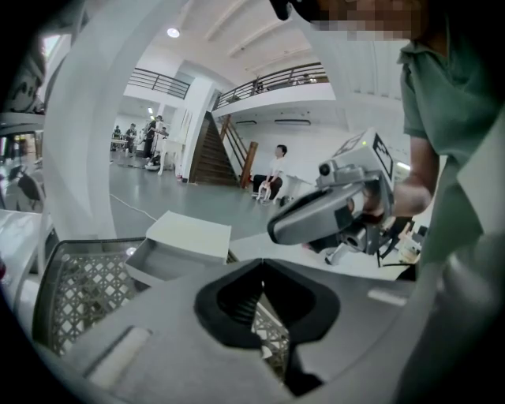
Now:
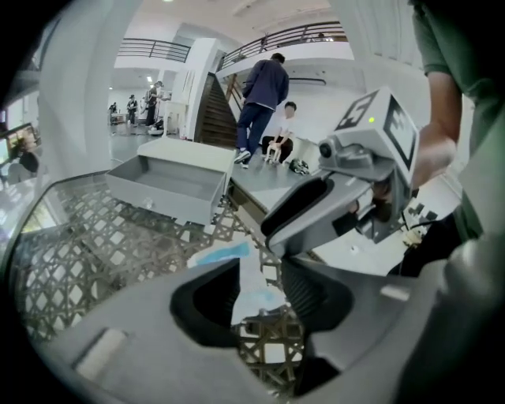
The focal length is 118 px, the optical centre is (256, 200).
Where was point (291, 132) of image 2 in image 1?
[281, 171]
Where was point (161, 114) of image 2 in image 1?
[158, 149]
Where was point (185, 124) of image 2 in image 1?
[181, 163]
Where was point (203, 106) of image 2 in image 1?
[199, 146]
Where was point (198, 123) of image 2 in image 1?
[193, 163]
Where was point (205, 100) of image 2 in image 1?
[201, 140]
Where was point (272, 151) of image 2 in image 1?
[264, 189]
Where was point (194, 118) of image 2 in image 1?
[190, 158]
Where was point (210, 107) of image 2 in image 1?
[205, 146]
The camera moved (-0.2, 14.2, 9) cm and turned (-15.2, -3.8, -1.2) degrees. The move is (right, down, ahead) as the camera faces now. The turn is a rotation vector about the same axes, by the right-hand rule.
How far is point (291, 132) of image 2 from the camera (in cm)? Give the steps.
Match in image 1: (281, 171)
Lens distortion: too large to triangulate
Estimated depth ≈ 211.4 cm
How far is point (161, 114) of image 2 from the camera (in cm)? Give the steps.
Match in image 1: (158, 149)
Lens distortion: too large to triangulate
Estimated depth ≈ 234.6 cm
